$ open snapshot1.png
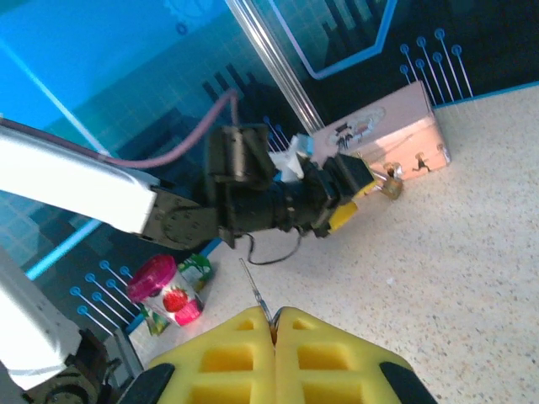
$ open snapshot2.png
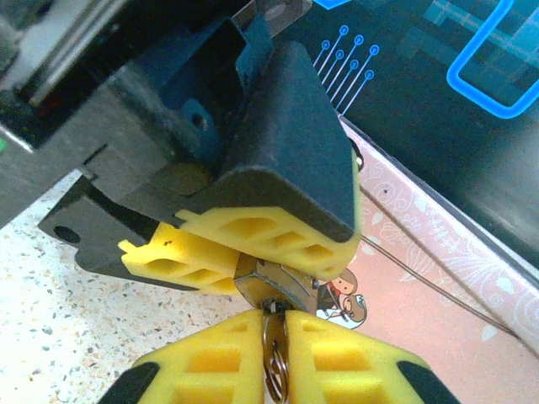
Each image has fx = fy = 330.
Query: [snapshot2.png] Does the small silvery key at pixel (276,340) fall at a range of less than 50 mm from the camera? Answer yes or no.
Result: no
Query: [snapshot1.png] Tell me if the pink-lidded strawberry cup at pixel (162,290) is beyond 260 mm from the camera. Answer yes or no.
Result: yes
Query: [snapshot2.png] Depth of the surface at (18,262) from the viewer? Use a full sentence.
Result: The range from the camera to the surface at (18,262) is 163 mm.
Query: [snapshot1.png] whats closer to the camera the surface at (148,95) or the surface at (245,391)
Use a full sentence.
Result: Of the surface at (148,95) and the surface at (245,391), the camera is closer to the surface at (245,391).
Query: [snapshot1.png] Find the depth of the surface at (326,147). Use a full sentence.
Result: Along the camera's viewing axis, the surface at (326,147) is 596 mm out.
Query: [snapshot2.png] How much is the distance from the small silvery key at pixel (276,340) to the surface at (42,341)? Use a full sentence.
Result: As the crow flies, the small silvery key at pixel (276,340) to the surface at (42,341) is 120 mm.
